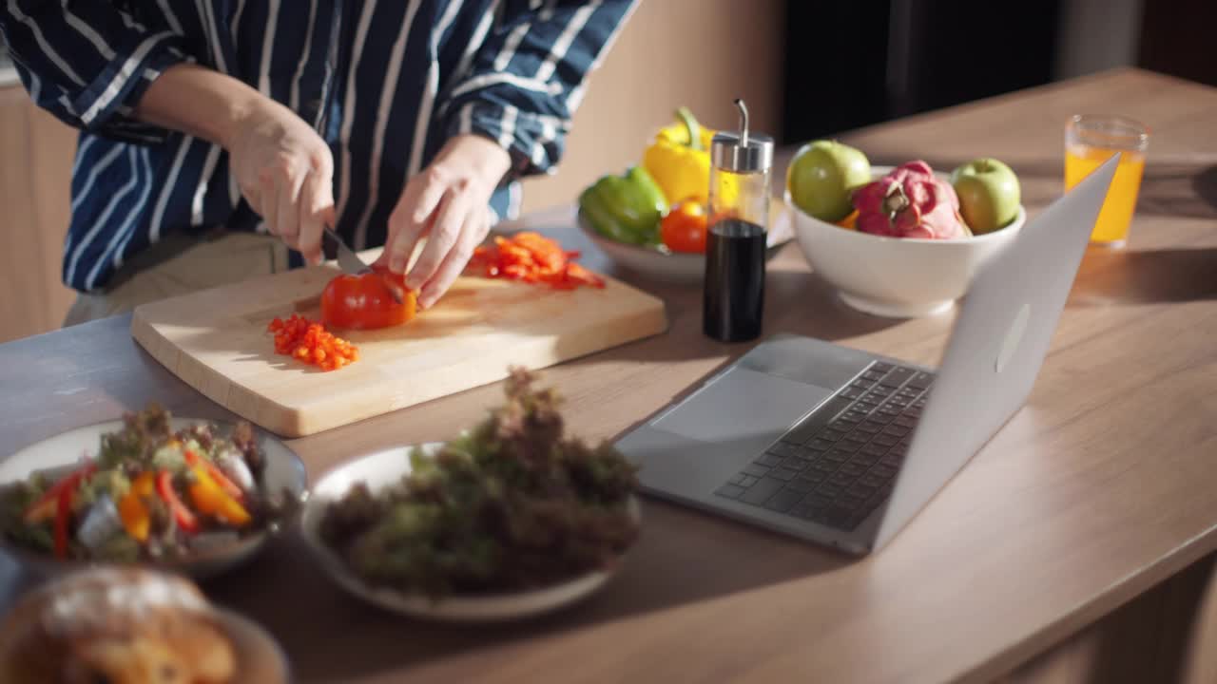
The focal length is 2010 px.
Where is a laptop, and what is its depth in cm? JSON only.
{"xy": [869, 407], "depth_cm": 151.3}
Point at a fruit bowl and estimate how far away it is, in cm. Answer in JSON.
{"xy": [895, 262], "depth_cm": 164.1}
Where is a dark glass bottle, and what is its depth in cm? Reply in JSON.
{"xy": [737, 234], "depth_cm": 160.8}
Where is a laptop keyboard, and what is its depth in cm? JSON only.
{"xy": [840, 451], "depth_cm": 144.2}
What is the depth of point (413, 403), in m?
1.526
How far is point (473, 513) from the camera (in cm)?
122.6
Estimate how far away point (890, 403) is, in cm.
151.9
